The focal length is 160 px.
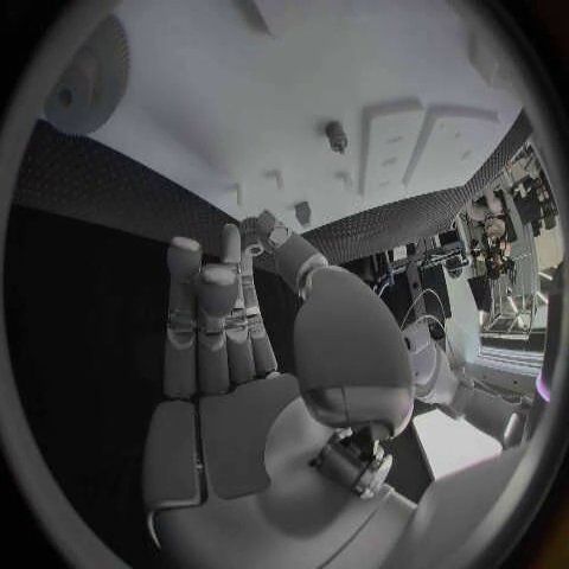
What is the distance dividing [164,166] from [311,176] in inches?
5.41

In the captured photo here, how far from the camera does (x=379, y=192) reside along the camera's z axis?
0.185 metres

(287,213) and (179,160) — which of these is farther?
(287,213)

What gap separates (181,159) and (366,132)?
148 mm

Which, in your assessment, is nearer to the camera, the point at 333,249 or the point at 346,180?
the point at 346,180

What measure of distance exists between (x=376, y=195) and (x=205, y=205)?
0.740 feet

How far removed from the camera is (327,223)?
0.264 metres

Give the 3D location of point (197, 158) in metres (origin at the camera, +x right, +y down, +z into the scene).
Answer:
(-0.065, -0.080, 0.102)

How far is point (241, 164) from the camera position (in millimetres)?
120

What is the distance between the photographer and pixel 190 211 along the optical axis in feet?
0.529

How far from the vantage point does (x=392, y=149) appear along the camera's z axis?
4.23 inches

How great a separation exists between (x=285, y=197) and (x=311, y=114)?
3.61 inches

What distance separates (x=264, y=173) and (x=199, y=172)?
2.34 inches

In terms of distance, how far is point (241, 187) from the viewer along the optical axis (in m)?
0.135

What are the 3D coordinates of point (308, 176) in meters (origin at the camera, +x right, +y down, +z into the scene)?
(0.030, -0.090, 0.149)

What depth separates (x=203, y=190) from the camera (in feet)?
0.443

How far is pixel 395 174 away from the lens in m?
0.144

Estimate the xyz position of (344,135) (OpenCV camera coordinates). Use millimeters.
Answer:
(48, -88, 93)

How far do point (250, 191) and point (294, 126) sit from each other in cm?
7.5

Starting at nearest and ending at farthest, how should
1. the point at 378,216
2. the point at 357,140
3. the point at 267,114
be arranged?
the point at 267,114 < the point at 357,140 < the point at 378,216

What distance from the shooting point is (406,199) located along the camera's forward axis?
0.682ft

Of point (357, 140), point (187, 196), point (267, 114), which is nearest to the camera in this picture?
point (267, 114)

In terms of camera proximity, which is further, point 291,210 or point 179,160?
point 291,210
